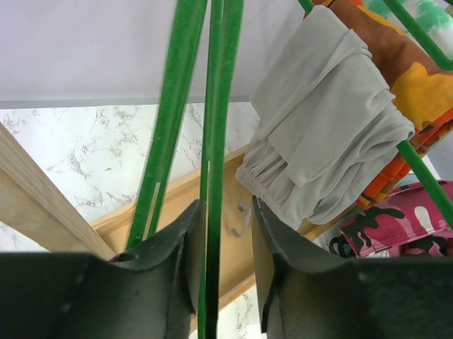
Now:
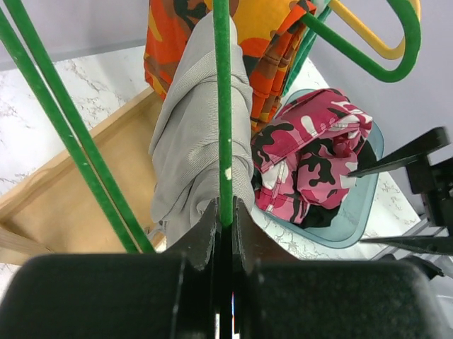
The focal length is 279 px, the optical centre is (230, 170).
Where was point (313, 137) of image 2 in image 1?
[427, 233]
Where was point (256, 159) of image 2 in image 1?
[356, 240]
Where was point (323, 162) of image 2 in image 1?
hidden
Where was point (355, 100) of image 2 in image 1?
out of view
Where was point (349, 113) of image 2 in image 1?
out of view
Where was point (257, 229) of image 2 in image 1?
on the gripper
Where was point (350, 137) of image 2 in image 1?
out of view
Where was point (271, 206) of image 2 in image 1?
hidden
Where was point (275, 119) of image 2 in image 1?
[381, 201]
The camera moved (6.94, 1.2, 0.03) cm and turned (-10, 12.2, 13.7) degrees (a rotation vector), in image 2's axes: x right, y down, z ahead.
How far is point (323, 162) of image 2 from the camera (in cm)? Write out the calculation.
Match in image 1: hidden, so can't triangulate
Depth by eye ≈ 47.5 cm
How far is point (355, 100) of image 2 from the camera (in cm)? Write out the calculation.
Match in image 1: out of view, so can't triangulate
Depth by eye ≈ 81.7 cm
